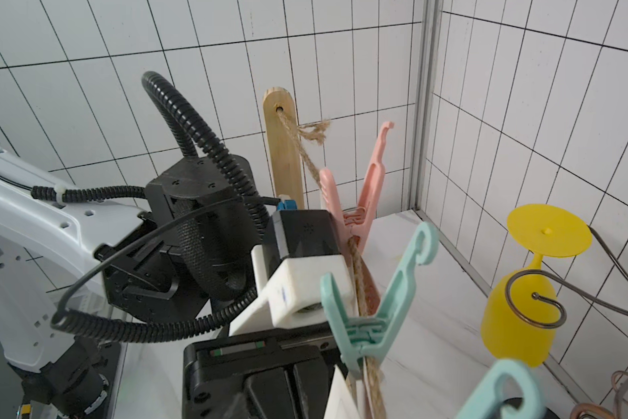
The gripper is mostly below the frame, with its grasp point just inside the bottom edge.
Gripper-to-pink clothespin at x=353, y=227 alignment offset, please. Tell me briefly. You'd go 0.4 centimeters left and 1.1 centimeters up.
How far sideways must you move the gripper to be aligned with the teal clothespin at x=363, y=336? Tell me briefly. Maybe 0.1 centimeters right.
how far till the fingertips are even with the pink clothespin at x=353, y=227
Tell me briefly. About 8.6 centimeters.
